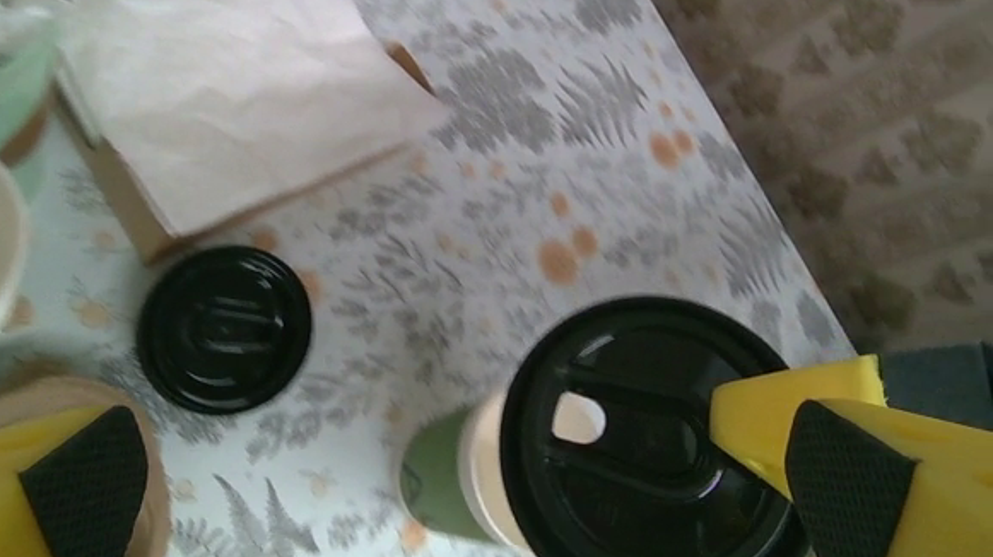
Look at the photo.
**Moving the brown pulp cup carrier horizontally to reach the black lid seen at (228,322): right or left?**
right

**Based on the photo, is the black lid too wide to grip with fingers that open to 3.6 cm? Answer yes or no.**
yes

